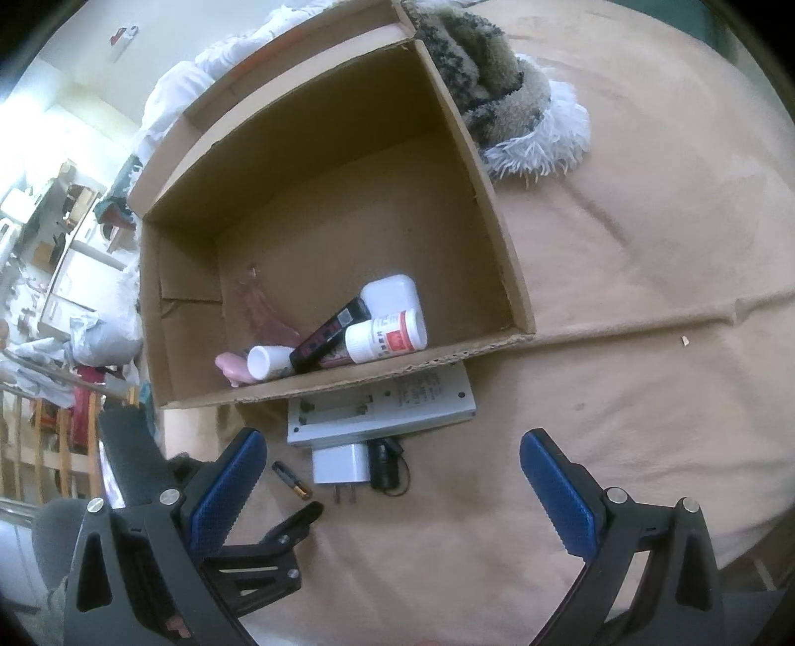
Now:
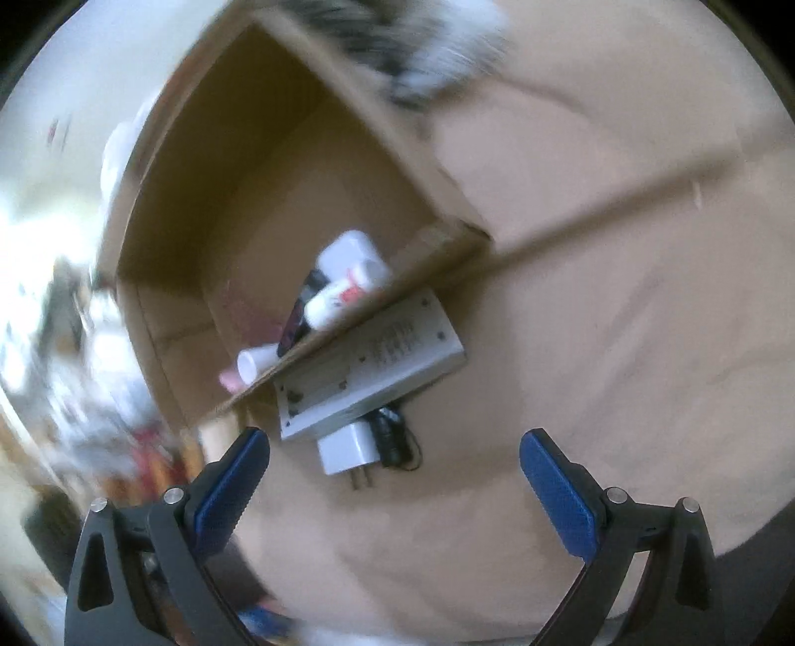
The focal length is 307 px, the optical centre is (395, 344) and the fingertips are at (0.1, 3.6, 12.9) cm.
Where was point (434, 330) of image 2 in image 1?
[457, 388]
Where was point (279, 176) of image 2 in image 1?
[342, 191]
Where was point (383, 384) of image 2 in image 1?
[401, 420]
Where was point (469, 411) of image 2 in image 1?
[461, 457]
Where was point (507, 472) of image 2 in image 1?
[481, 514]
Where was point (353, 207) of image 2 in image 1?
[407, 254]
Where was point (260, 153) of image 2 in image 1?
[330, 161]
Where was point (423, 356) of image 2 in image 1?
[443, 407]
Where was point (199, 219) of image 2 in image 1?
[246, 198]
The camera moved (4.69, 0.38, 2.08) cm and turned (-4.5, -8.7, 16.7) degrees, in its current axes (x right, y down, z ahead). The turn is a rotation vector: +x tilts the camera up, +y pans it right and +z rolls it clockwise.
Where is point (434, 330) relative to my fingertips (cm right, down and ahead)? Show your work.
Same point in image 1: (457, 388)
Lens distortion: small
Without the rotation = (457, 388) rotated by (4.5, 8.7, -16.7) degrees = (513, 338)
Parallax in x = 513 − 434 = 79 px
Pixels from centre = 513 − 395 = 118 px
Depth = (focal length × move right − pixels from centre × move ahead) / parallax = (307 × 4.69 − 118 × 2.08) / 79 = (1439.83 − 245.44) / 79 = 1194.39 / 79 = 15.1 cm
Right of the camera = (x − centre x) × depth / focal length = (434 − 395) × 15.1 / 307 = 1.9 cm
Down from the camera = (y − centre y) × depth / focal length = (330 − 344) × 15.1 / 307 = -0.7 cm
From the fingertips = (right, down, depth) − fingertips = (1.9, -0.7, 15.1) − (0.1, 3.6, 12.9) = (1.8, -4.3, 2.2) cm
Between the fingers? no
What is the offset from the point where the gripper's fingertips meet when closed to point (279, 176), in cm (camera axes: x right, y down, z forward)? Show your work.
Same point in image 1: (342, 191)
Lens distortion: too large to triangulate
Estimated depth ≈ 21.1 cm
Right of the camera ≈ -9.5 cm
Down from the camera ≈ -13.8 cm
From the fingertips = (right, down, depth) − fingertips = (-9.5, -13.8, 21.1) − (0.1, 3.6, 12.9) = (-9.6, -17.4, 8.2) cm
Between the fingers? no
